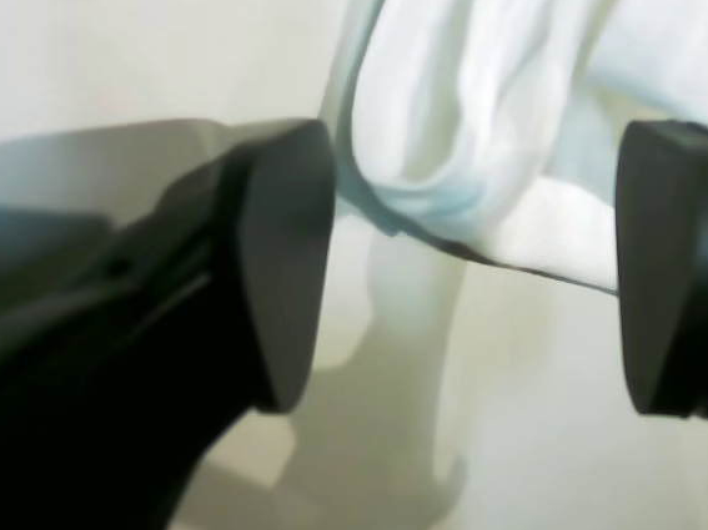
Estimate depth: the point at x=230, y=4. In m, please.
The camera is 0.131 meters from the point at x=230, y=4.
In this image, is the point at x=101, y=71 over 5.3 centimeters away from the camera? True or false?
True.
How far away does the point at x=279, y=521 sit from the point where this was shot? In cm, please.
About 16.1 centimeters from the camera.
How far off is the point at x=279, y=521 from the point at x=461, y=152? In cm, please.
I get 9.1 centimeters.
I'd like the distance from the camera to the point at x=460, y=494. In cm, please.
Close to 19.8 centimeters.
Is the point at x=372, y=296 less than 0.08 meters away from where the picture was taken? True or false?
False.
